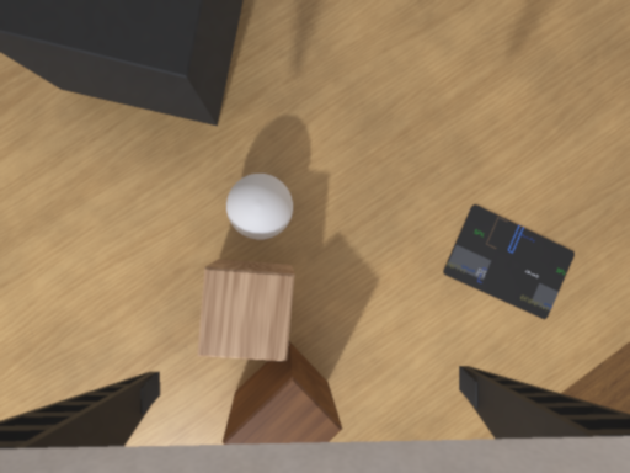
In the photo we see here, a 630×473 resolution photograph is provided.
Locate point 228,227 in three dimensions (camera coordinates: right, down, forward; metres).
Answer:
(-0.057, -0.006, 0.245)

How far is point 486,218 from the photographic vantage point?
0.261 metres

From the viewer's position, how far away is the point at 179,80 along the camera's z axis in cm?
16.6

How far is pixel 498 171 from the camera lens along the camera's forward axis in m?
0.262

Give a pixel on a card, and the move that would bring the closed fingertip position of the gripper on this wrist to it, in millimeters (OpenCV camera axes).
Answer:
[508,261], offset (139, -34, 129)

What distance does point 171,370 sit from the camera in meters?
0.244

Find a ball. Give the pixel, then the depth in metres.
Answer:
(259, 206), 0.207 metres

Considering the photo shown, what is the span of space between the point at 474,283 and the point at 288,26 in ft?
0.706

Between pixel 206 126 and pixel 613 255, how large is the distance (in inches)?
11.93

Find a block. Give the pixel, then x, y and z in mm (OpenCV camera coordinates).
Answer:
[246,311], at (-37, 40, 200)

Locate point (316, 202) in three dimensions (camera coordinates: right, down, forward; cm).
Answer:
(0.1, -2.3, 25.0)

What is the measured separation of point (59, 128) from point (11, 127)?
0.028m

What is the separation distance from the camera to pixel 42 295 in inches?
9.24

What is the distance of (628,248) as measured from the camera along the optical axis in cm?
27.3

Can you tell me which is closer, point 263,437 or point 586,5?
point 263,437

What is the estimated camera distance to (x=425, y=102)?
255mm

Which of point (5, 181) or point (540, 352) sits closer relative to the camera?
point (5, 181)

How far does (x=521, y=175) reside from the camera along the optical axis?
0.864 feet

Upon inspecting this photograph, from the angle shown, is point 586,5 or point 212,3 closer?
point 212,3

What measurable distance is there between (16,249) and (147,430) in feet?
0.465
